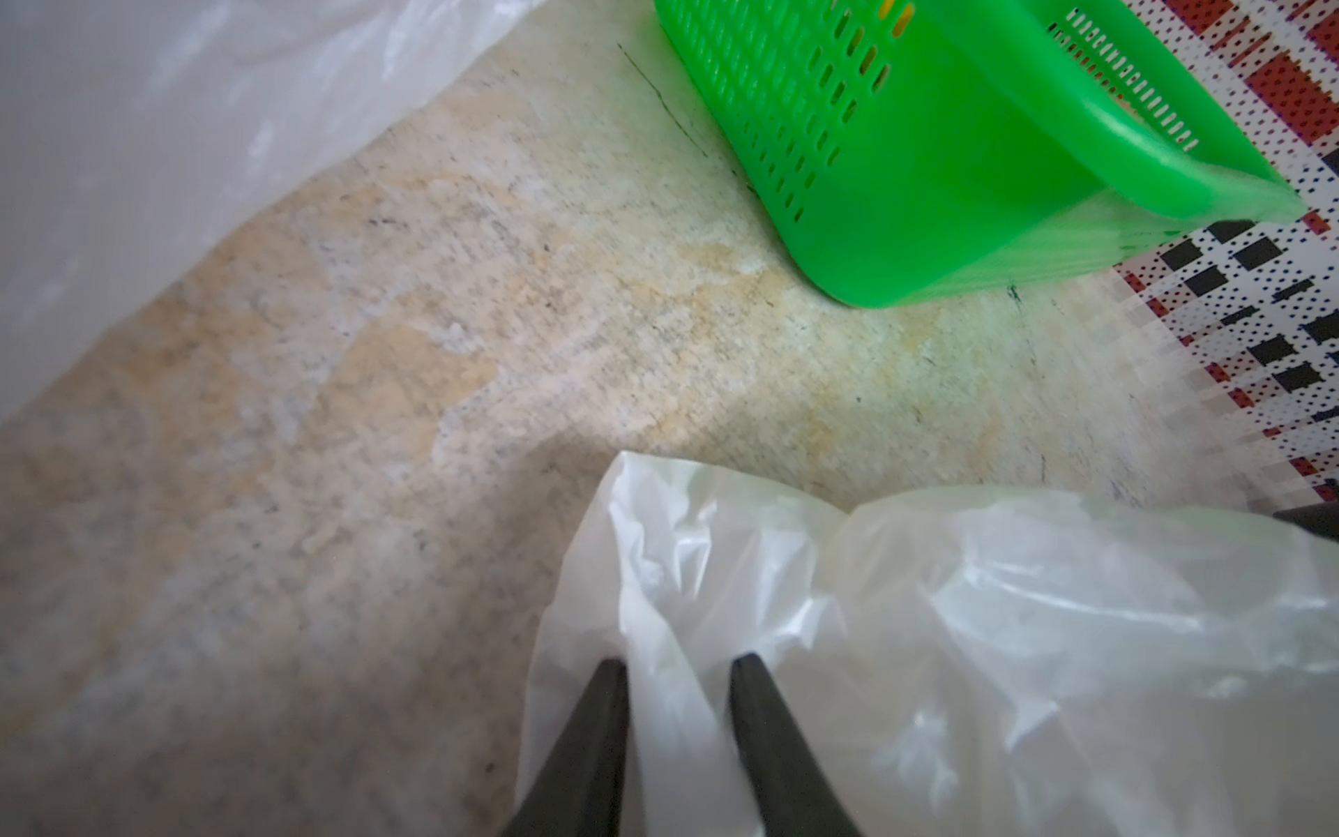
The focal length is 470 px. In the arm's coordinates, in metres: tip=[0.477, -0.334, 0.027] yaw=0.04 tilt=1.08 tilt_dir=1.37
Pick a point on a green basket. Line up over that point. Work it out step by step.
Green basket: at (964, 144)
Going straight down, the gripper lands at: (654, 683)
Offset right in the picture ≈ 0.055 m
Offset up in the picture ≈ 0.115 m
Picture right, in the arm's axes = (cos(yaw), sin(yaw)) = (cos(0.04), sin(0.04)) = (0.999, 0.040)
Picture up, in the arm's axes = (-sin(yaw), cos(yaw)) = (-0.040, 0.999)
Move = offset right · picture right + offset up · picture up = 0.055 · (0.999, 0.040) + 0.115 · (-0.040, 0.999) = (0.050, 0.117) m
Target = tip + move = (0.477, -0.334) + (0.050, 0.117) = (0.527, -0.217) m
Distance to move = √(0.050² + 0.117²) = 0.127 m
Lined up to begin with (within 0.02 m)? 0.127 ≥ 0.02, so no
